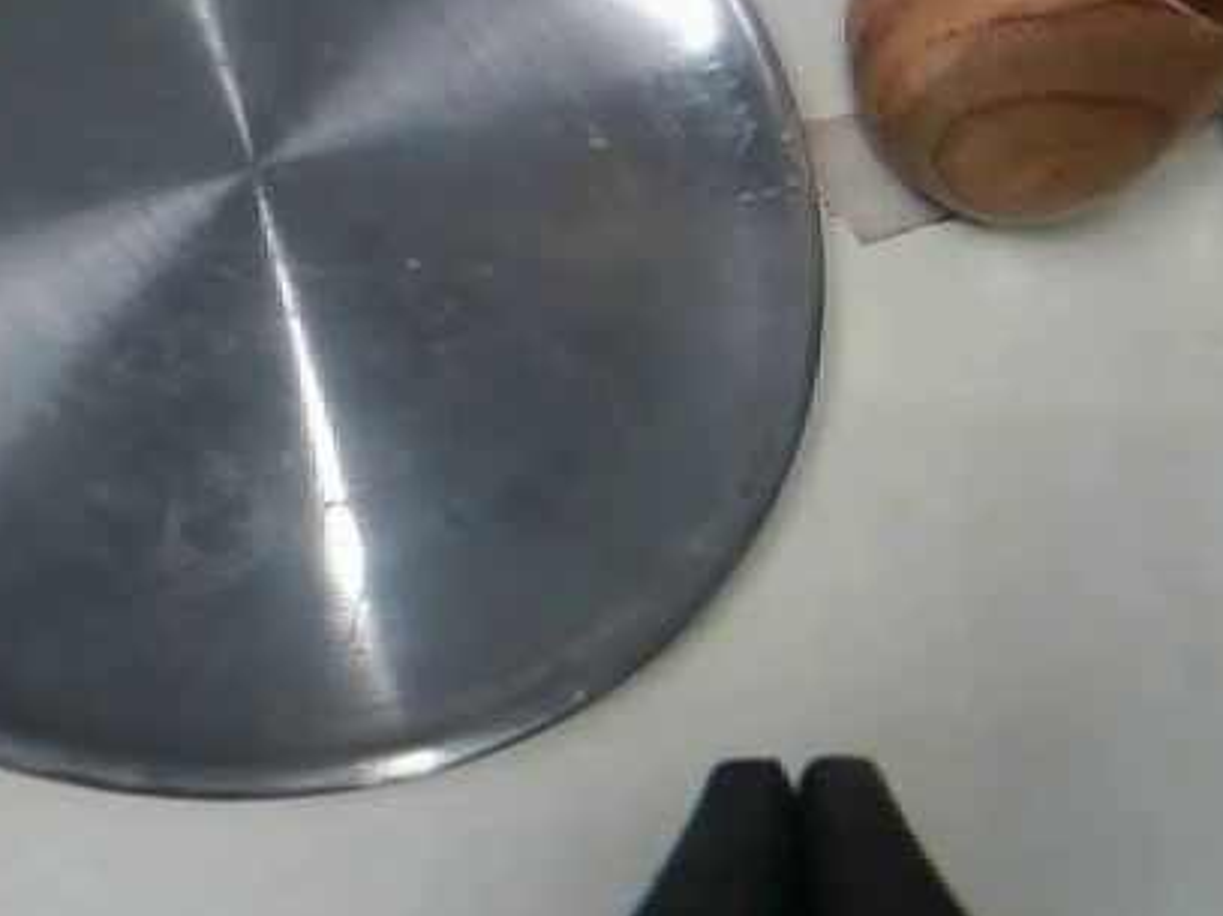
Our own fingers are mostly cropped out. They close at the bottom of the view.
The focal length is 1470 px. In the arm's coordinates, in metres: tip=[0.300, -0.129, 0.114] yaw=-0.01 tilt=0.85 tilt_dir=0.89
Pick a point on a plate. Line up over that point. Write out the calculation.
Plate: at (271, 280)
Spot straight below the gripper: (305, 883)
Offset right in the picture ≈ -0.012 m
Offset up in the picture ≈ 0.091 m
Picture right, in the arm's axes = (cos(yaw), sin(yaw)) = (cos(-0.01), sin(-0.01)) = (1.000, -0.010)
Picture up, in the arm's axes = (-sin(yaw), cos(yaw)) = (0.010, 1.000)
Move = offset right × picture right + offset up × picture up = -0.012 × (1.000, -0.010) + 0.091 × (0.010, 1.000) = (-0.011, 0.091) m
Target = tip + move = (0.300, -0.129) + (-0.011, 0.091) = (0.289, -0.038) m
Length of the move = √((-0.011)² + 0.091²) = 0.092 m
Lined up before moving (within 0.02 m)? 0.092 ≥ 0.02, so no
